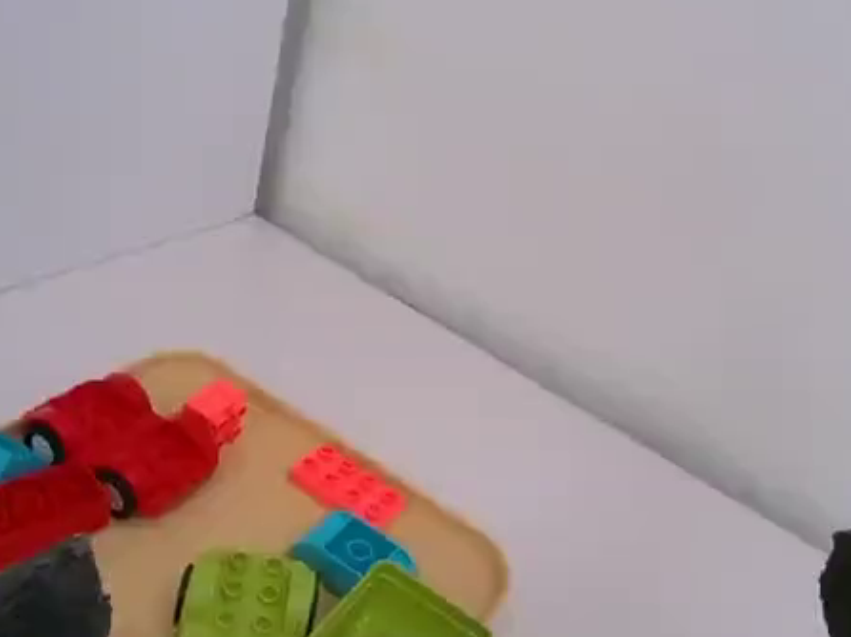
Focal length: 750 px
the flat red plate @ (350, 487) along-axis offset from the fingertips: 27.5 cm
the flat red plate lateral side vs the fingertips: left
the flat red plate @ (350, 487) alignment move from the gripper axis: 6.7 cm to the left, 21.6 cm down
